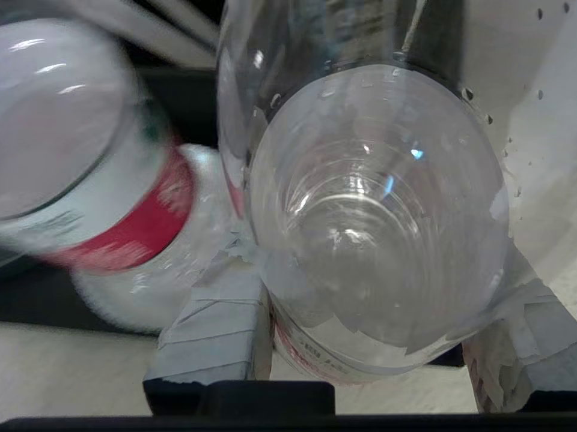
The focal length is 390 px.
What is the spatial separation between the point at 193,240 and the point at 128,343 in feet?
0.257

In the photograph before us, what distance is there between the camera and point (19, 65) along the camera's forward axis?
0.119 meters

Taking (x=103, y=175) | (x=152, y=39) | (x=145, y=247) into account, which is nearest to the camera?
(x=103, y=175)

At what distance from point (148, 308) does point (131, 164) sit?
4.28 inches

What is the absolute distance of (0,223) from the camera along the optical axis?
11.4cm

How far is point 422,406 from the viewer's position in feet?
0.650

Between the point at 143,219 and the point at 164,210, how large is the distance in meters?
0.011

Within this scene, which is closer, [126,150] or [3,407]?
[126,150]

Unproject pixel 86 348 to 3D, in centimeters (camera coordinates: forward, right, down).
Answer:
(22.5, -11.1, 7.4)

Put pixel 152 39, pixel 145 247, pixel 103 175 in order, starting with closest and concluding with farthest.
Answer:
pixel 103 175 < pixel 145 247 < pixel 152 39

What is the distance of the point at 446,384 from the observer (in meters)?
0.199

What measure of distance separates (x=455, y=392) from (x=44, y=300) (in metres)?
0.232

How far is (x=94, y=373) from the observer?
0.723ft

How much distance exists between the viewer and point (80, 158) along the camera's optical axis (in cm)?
11.1

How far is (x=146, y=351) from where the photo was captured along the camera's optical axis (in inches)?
8.73

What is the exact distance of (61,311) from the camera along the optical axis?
0.226 meters

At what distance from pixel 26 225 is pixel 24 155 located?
20 millimetres

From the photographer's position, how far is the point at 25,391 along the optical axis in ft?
0.725

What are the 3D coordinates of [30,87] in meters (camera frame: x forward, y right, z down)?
(0.119, -0.074, -0.037)

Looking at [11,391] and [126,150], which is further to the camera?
[11,391]

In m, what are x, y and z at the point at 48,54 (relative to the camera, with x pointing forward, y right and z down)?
(0.121, -0.070, -0.047)

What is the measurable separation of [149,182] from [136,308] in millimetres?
100
